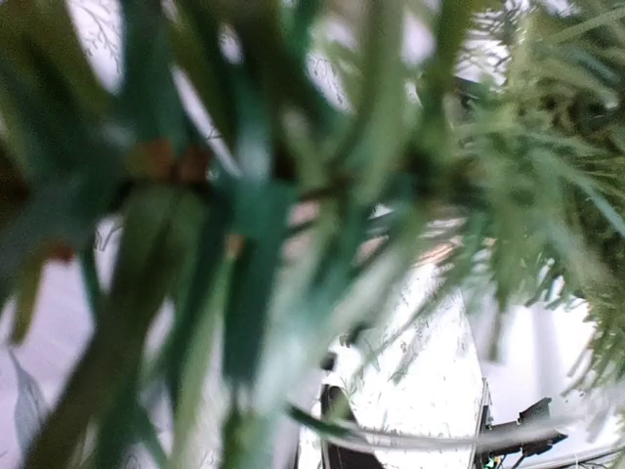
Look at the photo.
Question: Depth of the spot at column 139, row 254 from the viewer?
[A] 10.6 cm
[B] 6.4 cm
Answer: A

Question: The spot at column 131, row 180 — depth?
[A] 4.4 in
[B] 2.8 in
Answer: A

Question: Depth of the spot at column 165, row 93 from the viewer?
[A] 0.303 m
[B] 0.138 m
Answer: B

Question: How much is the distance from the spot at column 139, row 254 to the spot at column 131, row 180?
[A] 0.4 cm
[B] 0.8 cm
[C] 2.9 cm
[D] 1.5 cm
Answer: C

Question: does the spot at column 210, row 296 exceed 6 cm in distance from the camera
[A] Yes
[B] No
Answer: A

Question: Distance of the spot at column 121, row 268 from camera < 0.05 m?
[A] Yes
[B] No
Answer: B

